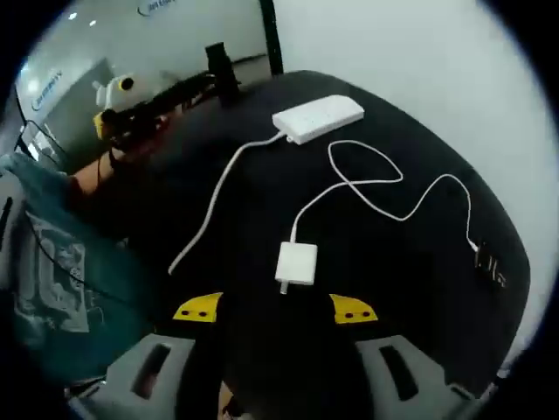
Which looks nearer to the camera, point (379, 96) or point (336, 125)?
point (336, 125)

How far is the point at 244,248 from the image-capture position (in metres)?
0.252

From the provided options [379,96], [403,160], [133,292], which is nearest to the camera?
[133,292]

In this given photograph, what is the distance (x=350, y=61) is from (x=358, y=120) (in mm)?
310

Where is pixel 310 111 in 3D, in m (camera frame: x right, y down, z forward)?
(0.070, -0.219, 0.367)

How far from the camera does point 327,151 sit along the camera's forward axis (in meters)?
0.336

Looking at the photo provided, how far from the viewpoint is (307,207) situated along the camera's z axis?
0.275 metres

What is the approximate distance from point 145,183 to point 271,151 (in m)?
0.315

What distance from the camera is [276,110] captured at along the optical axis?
440mm

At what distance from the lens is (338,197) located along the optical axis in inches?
10.98

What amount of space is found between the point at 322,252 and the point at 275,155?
0.669 ft

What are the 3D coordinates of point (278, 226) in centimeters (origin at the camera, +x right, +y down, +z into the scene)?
(-0.1, 2.4, 26.5)

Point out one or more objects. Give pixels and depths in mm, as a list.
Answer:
- black counter (419, 297): 178 mm

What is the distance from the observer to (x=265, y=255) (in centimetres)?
24.4

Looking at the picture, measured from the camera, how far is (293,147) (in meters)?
0.352

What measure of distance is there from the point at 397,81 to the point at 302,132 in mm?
391

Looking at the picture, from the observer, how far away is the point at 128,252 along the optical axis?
26.6 cm

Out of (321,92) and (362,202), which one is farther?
(321,92)
